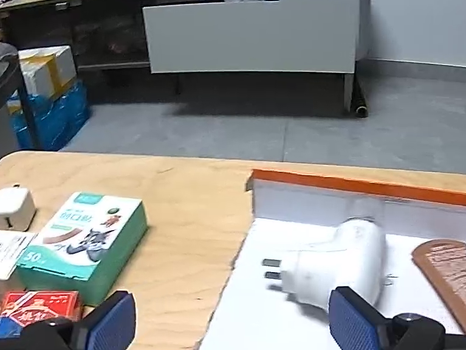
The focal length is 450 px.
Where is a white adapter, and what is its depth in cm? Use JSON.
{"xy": [342, 268], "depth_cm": 27.1}
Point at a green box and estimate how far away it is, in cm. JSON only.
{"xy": [84, 246], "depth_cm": 33.1}
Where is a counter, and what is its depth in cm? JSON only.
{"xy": [181, 189], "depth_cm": 44.5}
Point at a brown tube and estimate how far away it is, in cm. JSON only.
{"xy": [463, 286], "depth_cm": 27.4}
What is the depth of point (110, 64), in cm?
146.0
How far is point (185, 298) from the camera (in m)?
0.324
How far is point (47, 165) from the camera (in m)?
0.505
